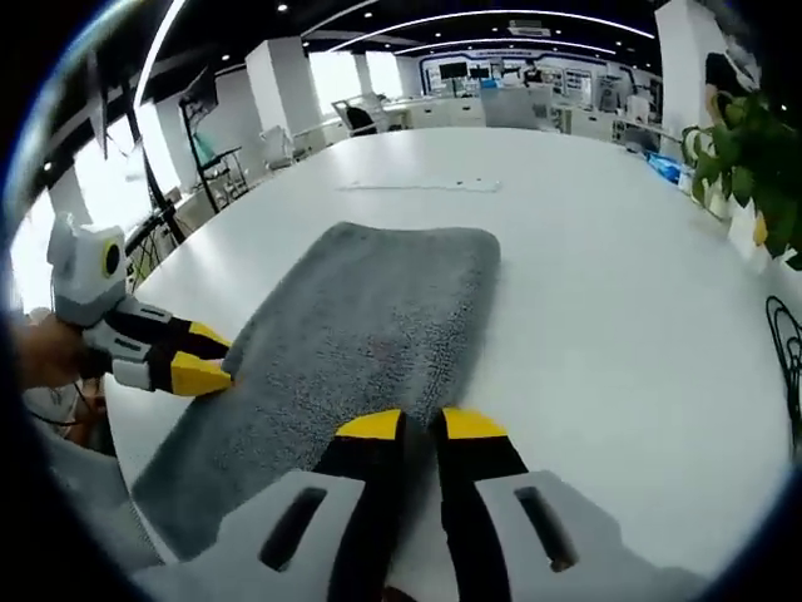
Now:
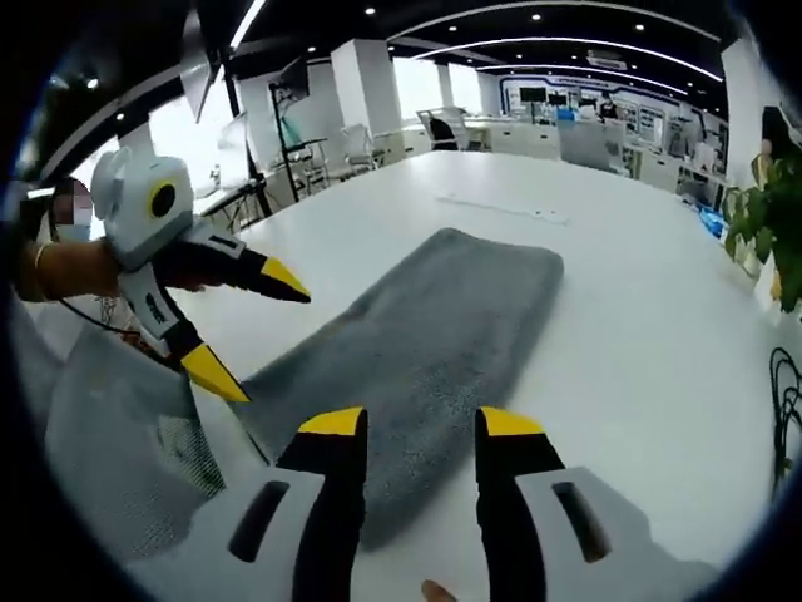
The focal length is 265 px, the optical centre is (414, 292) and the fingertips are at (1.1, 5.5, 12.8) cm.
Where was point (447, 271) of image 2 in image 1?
[339, 284]
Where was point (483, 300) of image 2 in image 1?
[395, 304]
